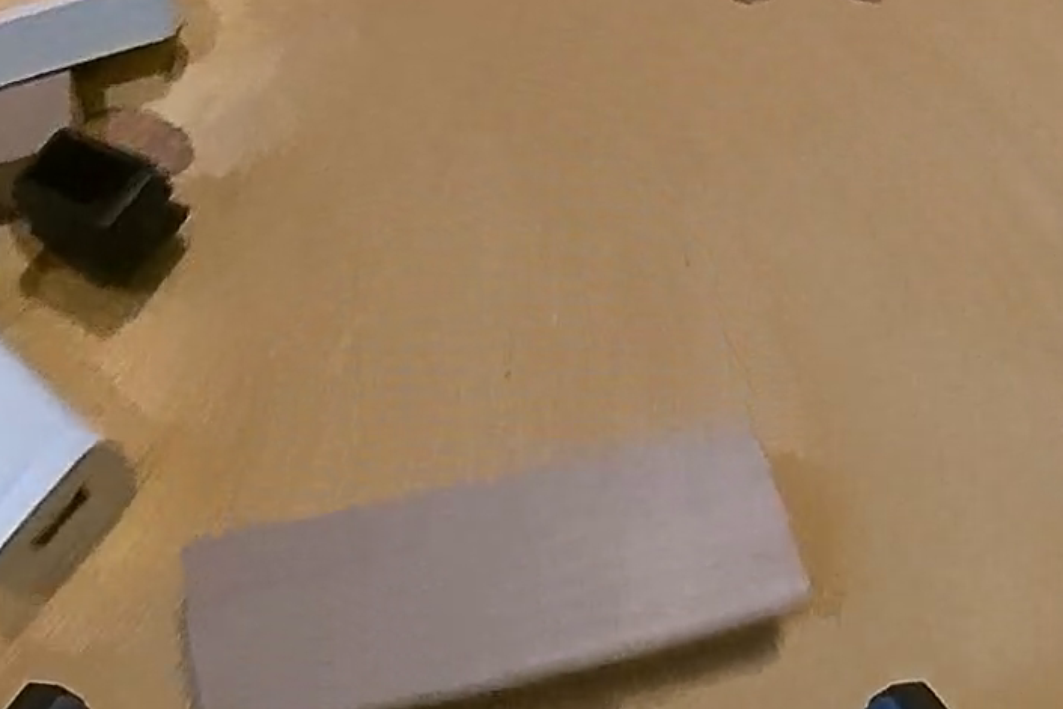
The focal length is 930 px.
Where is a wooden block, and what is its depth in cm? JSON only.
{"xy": [464, 589], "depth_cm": 12.7}
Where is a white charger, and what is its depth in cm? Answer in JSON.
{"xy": [5, 467], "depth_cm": 12.7}
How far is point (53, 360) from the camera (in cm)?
15.9
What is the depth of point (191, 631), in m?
0.12
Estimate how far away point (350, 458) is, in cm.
15.1
